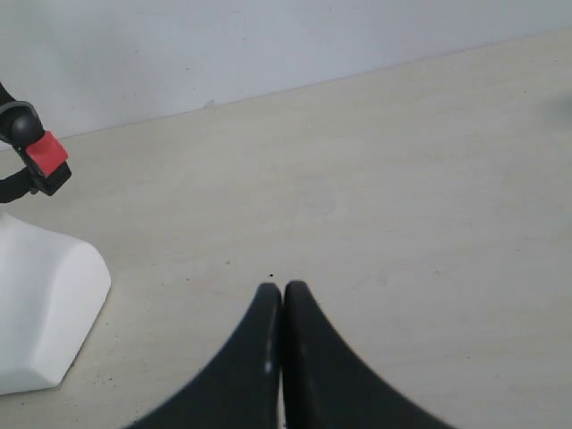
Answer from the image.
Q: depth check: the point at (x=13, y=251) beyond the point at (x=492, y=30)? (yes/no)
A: no
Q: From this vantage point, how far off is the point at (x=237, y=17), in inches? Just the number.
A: 24.6
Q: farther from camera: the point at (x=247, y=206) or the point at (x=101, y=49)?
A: point at (x=101, y=49)
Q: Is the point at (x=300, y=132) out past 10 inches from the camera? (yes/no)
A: yes
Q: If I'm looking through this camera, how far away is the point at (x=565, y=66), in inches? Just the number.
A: 21.1
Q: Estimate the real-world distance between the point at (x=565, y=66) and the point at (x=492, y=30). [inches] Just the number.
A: 4.6
